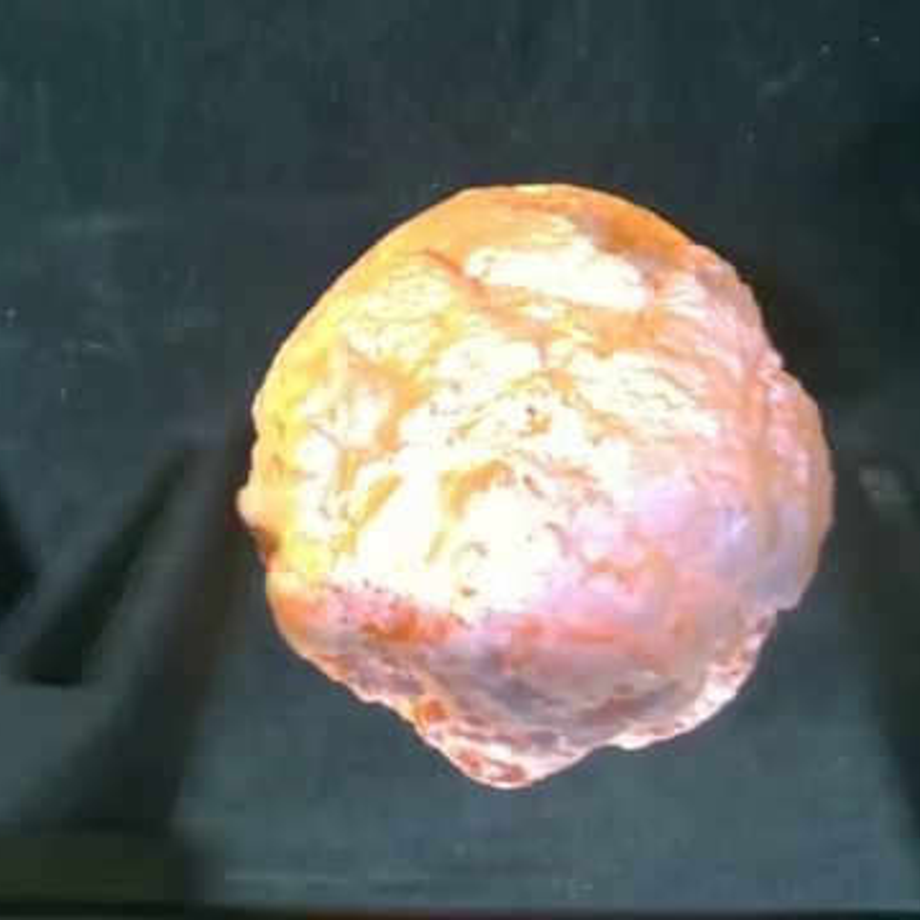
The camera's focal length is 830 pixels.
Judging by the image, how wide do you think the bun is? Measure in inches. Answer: 2.7
